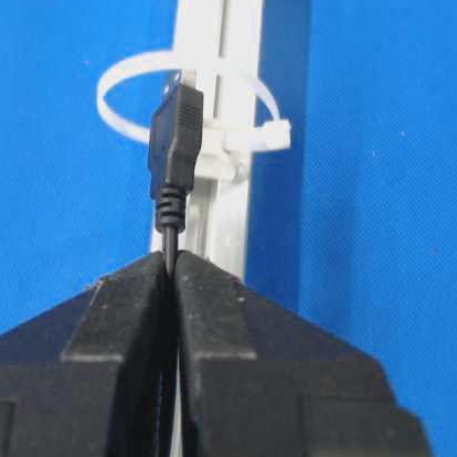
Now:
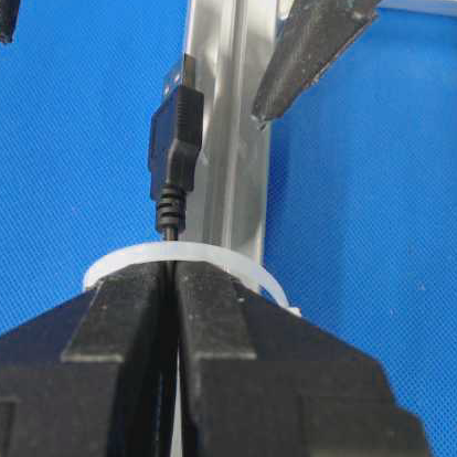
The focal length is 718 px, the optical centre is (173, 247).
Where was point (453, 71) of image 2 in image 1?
out of view
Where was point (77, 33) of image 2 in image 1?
out of view
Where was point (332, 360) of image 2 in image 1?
on the gripper
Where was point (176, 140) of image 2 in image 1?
moved
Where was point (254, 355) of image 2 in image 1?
on the gripper
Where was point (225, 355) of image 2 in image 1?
on the gripper
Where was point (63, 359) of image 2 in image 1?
on the gripper
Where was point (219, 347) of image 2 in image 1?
on the gripper
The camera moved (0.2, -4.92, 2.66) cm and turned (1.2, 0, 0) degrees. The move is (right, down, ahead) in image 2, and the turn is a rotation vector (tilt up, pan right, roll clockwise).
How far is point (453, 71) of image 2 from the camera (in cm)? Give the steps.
Match in image 1: out of view, so can't triangulate
Depth ≈ 26.8 cm
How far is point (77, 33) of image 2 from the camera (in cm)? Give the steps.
Match in image 1: out of view, so can't triangulate
Depth ≈ 26.8 cm
